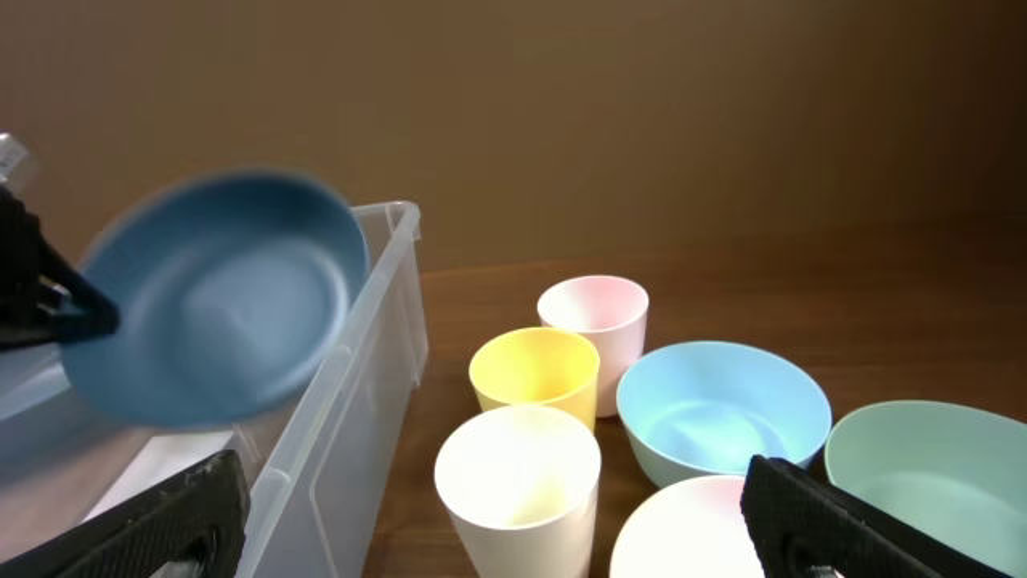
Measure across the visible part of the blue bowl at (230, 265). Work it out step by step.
Real size ≈ 16.8 cm
Opposite edges: (150, 424), (273, 172)
Apparent size = √((273 - 150)² + (424 - 172)²) = 280 px
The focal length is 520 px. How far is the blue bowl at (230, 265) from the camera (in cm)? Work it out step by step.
Distance from the camera = focal length × real size / apparent size = 520 × 16.8 / 280 = 31.2 cm
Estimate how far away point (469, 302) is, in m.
0.56
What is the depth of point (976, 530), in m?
0.26
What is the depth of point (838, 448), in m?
0.28
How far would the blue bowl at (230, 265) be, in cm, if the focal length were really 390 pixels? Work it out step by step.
Distance from the camera = focal length × real size / apparent size = 390 × 16.8 / 280 = 23.4 cm
